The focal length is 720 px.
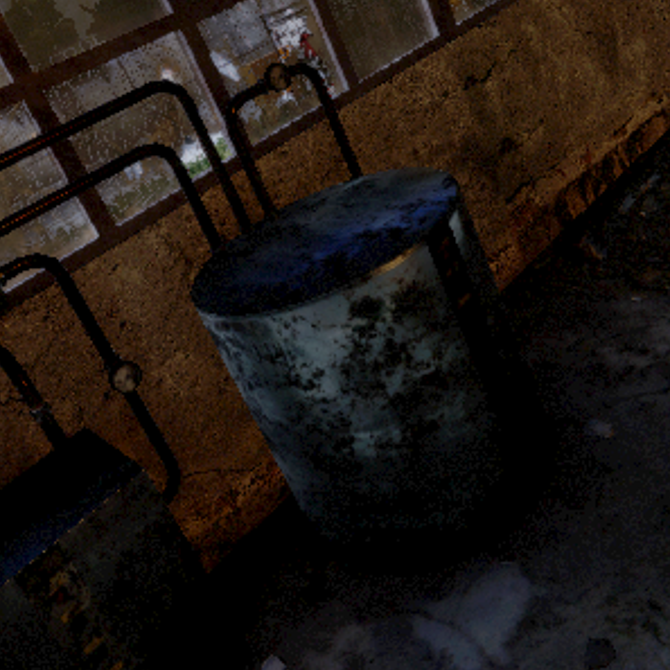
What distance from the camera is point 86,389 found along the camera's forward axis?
16.8 ft

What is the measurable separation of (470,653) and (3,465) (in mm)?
3107

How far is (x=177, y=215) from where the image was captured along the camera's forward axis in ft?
17.5

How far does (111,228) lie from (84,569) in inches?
87.1

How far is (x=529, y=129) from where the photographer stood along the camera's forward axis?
776 cm

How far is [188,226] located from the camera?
5403 mm

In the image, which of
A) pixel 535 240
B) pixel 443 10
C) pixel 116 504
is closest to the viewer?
pixel 116 504

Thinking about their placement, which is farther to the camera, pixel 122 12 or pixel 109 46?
pixel 122 12

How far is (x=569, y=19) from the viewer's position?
797cm

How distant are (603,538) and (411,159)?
360 centimetres

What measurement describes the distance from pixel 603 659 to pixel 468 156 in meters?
4.62

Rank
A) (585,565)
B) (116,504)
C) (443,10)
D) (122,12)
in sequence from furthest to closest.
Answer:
(122,12)
(443,10)
(585,565)
(116,504)

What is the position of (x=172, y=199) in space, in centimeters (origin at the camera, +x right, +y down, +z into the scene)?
(-124, -106, 533)

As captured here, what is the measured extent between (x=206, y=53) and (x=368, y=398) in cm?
294

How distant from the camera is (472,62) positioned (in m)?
7.07

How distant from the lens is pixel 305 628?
17.0 feet

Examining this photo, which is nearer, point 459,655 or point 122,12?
point 459,655

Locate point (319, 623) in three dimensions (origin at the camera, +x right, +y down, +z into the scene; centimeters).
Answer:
(-12, 183, 516)

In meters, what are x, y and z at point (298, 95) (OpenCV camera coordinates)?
(-1.11, -7.36, 20.97)

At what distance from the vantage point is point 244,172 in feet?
18.5

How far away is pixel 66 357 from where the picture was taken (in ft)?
16.4

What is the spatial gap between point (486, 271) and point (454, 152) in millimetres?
2678

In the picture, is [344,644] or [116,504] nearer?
[116,504]
